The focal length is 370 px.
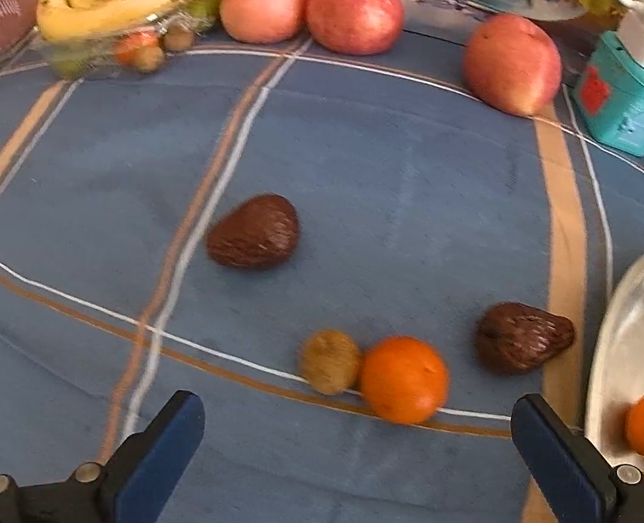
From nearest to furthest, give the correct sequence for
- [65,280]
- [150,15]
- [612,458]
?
[612,458]
[65,280]
[150,15]

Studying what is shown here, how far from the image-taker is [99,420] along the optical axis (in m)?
0.144

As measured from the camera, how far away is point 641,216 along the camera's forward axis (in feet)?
0.642

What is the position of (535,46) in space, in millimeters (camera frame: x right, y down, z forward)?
(140, -151, 190)

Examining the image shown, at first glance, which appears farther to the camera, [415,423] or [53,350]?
[53,350]

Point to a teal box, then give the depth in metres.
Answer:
(629, 102), 0.190 metres

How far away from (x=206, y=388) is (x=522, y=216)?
0.191 metres

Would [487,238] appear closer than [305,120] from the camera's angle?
Yes

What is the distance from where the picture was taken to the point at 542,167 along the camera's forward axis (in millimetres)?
208

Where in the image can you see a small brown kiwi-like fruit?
(331, 361)

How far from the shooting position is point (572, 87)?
27.1cm

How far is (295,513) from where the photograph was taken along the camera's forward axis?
0.428ft

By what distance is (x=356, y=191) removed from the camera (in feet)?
0.649

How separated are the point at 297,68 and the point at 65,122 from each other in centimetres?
19.4

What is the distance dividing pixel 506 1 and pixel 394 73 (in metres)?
0.136

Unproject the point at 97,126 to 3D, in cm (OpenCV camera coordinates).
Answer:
(-17.0, -10.3, 22.9)

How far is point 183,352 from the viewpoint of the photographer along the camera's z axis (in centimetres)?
16.1

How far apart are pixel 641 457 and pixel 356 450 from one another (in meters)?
0.171

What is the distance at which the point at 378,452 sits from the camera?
14.2 cm
